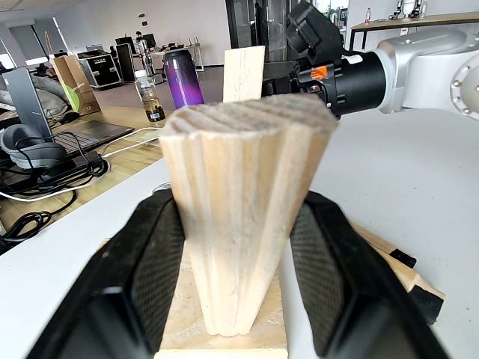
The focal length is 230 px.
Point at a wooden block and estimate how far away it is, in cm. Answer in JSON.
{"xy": [242, 158], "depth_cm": 6.3}
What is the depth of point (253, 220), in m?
0.076
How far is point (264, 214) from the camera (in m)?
0.075
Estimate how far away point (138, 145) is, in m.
0.672
